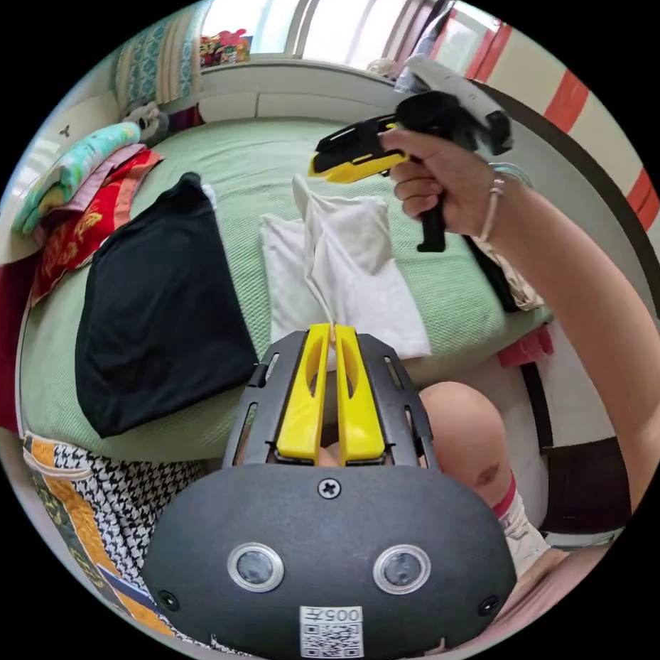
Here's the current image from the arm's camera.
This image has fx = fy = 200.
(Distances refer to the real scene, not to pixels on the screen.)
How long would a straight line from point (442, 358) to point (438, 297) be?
About 13.0 centimetres

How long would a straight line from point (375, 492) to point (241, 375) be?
About 25.3 centimetres

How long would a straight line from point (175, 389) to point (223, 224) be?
About 34.0 centimetres

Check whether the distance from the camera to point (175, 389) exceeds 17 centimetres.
Yep

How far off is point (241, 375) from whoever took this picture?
About 25.6 centimetres

